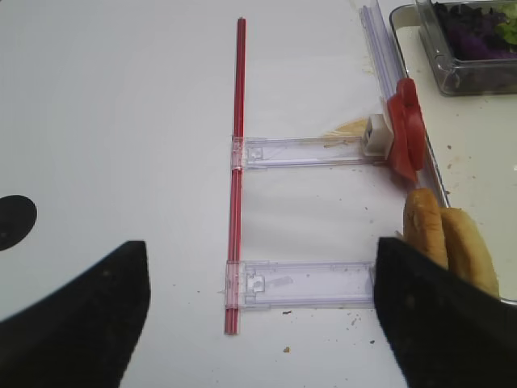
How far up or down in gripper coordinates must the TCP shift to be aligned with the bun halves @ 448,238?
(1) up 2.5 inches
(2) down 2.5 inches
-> 2
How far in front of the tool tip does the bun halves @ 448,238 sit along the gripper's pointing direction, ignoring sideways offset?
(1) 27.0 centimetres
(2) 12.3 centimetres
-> 2
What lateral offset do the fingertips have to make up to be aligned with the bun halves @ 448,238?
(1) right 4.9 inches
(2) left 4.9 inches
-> 1
